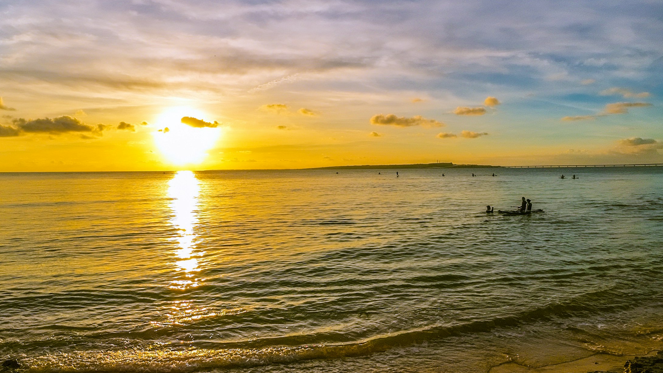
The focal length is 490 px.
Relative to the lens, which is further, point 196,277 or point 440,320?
point 196,277

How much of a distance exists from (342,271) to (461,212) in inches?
1253

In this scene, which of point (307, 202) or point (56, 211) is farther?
point (307, 202)

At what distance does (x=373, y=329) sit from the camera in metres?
14.2

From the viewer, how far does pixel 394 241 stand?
102 feet

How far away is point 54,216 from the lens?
159 feet

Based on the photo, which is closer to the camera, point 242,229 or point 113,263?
point 113,263

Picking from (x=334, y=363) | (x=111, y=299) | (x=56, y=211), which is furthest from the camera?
(x=56, y=211)

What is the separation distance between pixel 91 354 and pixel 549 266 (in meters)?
19.4

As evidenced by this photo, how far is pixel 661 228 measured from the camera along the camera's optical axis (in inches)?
1460

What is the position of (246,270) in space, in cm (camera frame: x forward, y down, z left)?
(2249, 387, 403)

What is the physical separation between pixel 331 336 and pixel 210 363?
137 inches

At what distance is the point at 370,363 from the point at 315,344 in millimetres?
1698

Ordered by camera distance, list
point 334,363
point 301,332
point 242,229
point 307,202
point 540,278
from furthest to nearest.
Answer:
point 307,202, point 242,229, point 540,278, point 301,332, point 334,363

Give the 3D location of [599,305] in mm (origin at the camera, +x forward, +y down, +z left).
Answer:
(16949, 3862, -8610)

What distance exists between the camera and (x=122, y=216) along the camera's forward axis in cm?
5049

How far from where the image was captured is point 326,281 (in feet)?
66.1

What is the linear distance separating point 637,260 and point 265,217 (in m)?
32.0

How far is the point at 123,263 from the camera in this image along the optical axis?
23.9 m

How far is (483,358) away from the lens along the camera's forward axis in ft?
40.0

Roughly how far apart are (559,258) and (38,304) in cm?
2311

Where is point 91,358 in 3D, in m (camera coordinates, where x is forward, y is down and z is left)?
(11.70, 4.20, 5.91)

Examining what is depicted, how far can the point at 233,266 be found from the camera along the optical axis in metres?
23.4
